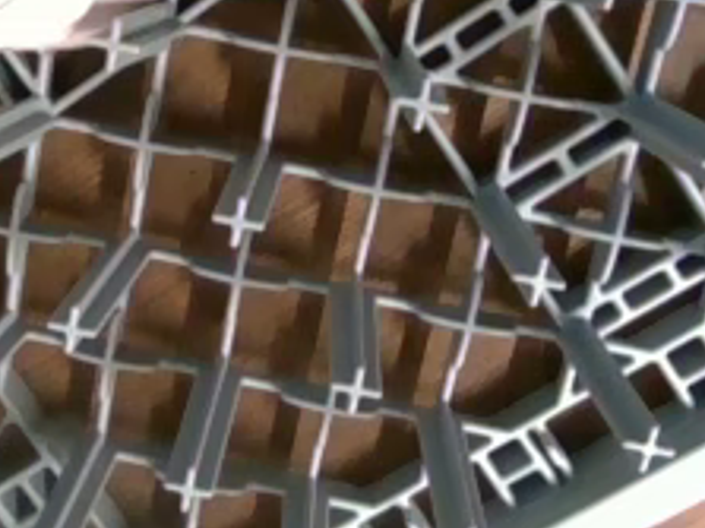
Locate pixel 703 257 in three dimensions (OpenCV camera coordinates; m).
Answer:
(0.108, -0.003, 0.339)

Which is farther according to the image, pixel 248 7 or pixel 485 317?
pixel 485 317

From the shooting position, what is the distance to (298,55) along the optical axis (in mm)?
321

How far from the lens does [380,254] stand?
0.354 meters

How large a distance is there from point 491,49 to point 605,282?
85 mm

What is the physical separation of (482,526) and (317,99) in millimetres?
147

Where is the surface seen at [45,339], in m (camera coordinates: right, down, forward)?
(-0.108, 0.027, 0.353)

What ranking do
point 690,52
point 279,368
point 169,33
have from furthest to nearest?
1. point 279,368
2. point 690,52
3. point 169,33

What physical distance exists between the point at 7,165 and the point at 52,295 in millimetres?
49

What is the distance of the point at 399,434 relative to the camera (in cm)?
37.3

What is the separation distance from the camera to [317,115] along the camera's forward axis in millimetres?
338

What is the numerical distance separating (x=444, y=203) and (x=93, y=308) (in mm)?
116

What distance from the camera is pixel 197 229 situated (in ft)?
1.146

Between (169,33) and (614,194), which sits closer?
(169,33)

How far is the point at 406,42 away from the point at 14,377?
18.0cm

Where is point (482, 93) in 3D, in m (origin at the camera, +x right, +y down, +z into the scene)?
(0.040, -0.055, 0.330)

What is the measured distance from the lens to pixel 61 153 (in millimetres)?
339

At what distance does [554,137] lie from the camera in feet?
1.104

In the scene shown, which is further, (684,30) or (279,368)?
(279,368)

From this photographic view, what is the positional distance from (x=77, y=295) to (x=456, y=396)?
137mm

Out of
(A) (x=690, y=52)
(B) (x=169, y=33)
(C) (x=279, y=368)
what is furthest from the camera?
(C) (x=279, y=368)

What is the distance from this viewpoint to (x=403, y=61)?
323 mm

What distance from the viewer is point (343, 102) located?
33.7 centimetres
